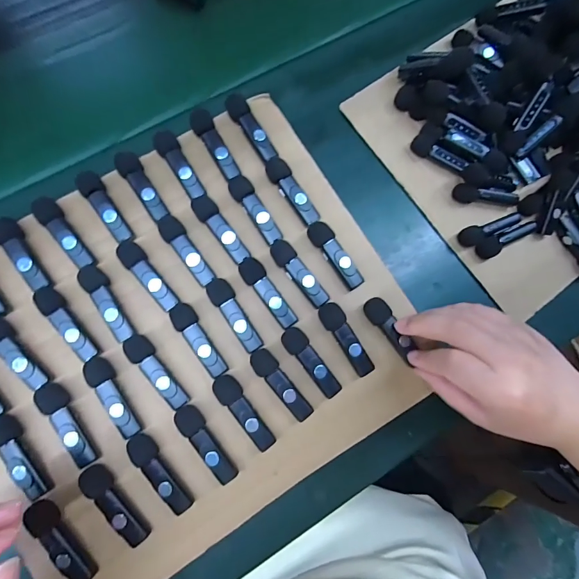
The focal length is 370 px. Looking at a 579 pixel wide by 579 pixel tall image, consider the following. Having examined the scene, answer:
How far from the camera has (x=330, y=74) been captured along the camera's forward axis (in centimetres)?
39.7

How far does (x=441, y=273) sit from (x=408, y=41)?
0.269 meters

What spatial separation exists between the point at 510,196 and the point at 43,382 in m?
0.449

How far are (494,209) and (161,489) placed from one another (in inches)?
15.62

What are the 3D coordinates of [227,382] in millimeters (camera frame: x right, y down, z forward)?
(-49, 72, 288)

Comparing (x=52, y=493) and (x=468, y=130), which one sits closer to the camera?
(x=52, y=493)

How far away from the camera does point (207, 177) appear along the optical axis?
322mm

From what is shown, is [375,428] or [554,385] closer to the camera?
[554,385]

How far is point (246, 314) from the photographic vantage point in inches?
11.85

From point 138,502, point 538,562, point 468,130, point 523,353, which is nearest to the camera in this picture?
point 523,353

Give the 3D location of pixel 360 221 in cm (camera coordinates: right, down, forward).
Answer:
(7.4, -7.1, 38.5)

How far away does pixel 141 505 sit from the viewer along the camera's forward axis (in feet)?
0.917

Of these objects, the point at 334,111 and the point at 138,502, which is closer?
the point at 138,502

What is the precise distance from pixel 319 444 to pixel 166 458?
121 mm

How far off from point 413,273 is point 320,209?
12.4cm

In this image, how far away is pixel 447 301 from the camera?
1.219 feet

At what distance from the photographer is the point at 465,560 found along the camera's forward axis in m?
0.364

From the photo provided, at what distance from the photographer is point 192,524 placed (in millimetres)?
283

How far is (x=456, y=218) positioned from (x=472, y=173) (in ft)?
0.150

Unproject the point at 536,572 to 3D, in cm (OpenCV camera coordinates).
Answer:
(64.2, 73.7, 96.0)

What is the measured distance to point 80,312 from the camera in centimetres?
29.6

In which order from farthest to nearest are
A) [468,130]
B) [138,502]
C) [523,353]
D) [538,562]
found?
[538,562], [468,130], [138,502], [523,353]

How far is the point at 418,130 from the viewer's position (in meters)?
0.391
